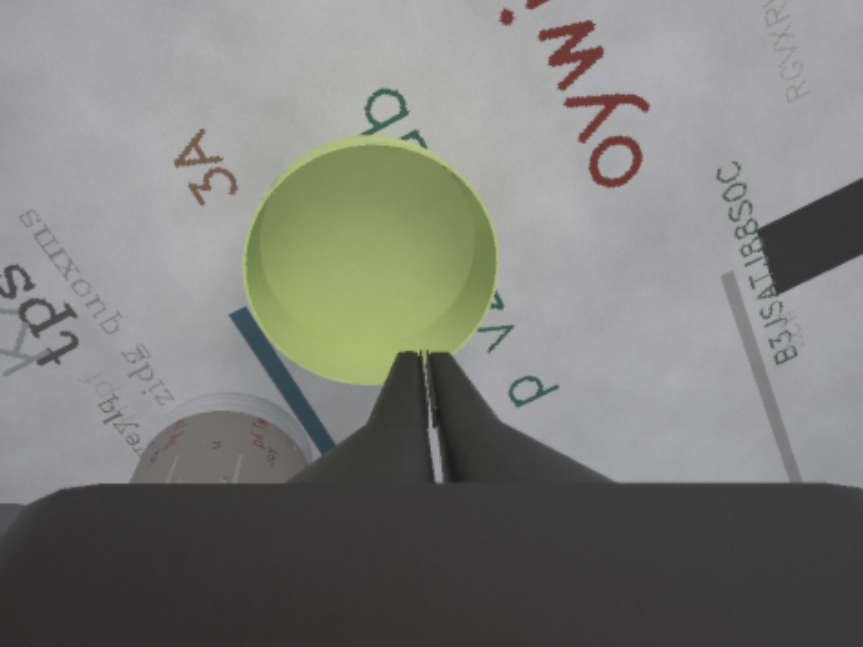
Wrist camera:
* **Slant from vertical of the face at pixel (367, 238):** 90 degrees
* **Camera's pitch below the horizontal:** 65 degrees
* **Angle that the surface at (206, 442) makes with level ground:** 90 degrees
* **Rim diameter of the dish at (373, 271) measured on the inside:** 84 millimeters
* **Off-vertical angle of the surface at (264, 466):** 0 degrees
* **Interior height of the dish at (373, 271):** 28 millimeters
